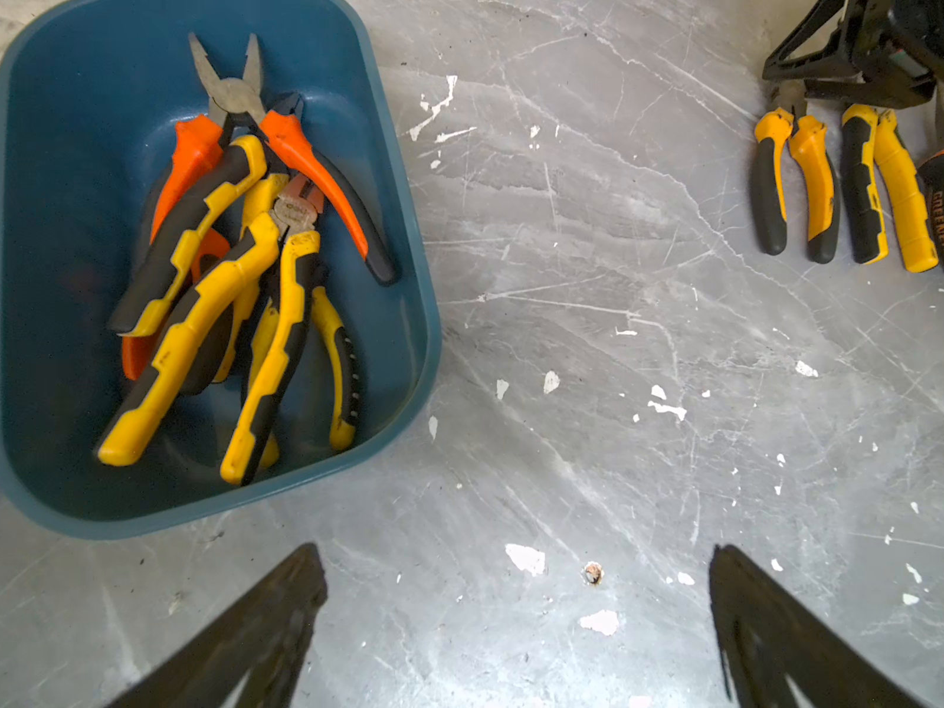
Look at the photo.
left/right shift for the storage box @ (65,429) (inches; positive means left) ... 7
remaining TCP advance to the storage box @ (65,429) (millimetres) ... 66
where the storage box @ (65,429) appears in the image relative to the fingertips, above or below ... above
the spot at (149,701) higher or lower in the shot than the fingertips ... lower
